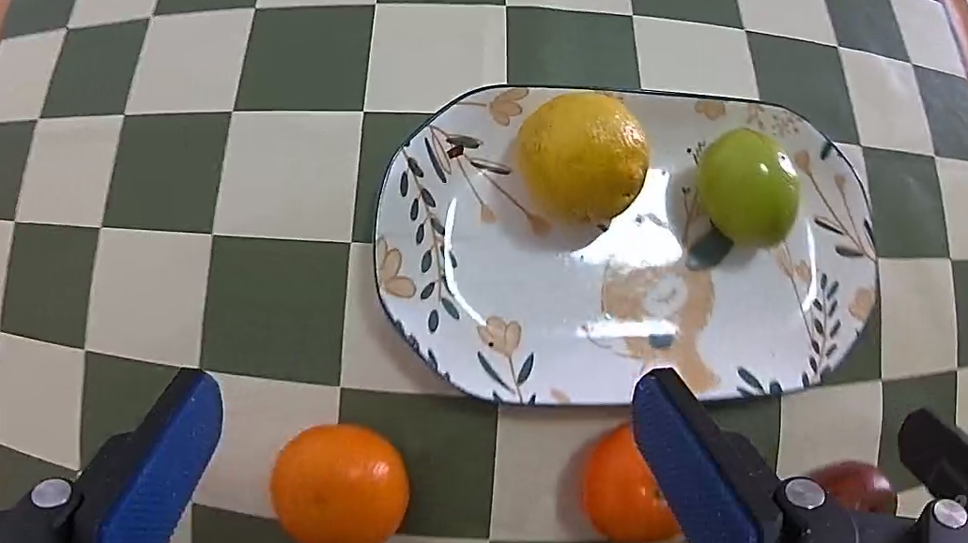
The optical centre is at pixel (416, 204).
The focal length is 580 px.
- Report x, y, z in cm for the yellow lemon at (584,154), relative to the camera, with axes x right, y down, z forward.
= (6.8, -2.5, 23.7)
- xyz of the green apple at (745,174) relative to the camera, in cm, axes x right, y down, z forward.
= (15.3, -1.8, 24.2)
